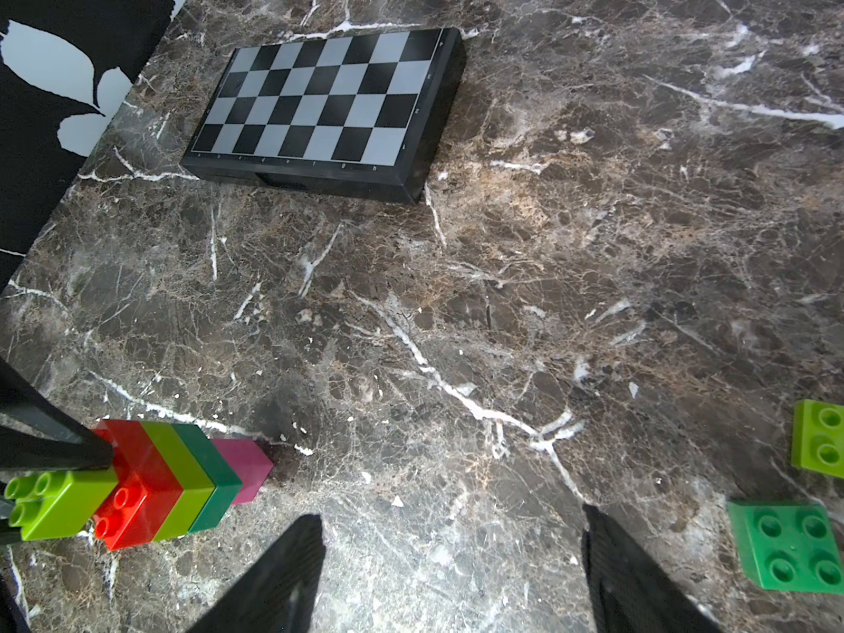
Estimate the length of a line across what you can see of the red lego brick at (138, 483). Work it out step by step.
Real size ~ 6.5 cm
Endpoints: (137, 544), (139, 423)
Size in the image = sqrt((139 - 137)**2 + (544 - 423)**2) = 121 px
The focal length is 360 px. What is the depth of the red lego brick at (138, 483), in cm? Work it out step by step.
Distance from the camera = focal length * real size / size in the image = 360 * 6.5 / 121 = 19.3 cm
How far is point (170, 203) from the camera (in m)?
0.410
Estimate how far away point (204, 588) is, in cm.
26.5
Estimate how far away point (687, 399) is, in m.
0.201
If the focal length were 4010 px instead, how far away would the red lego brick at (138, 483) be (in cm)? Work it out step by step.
Distance from the camera = focal length * real size / size in the image = 4010 * 6.5 / 121 = 215.4 cm
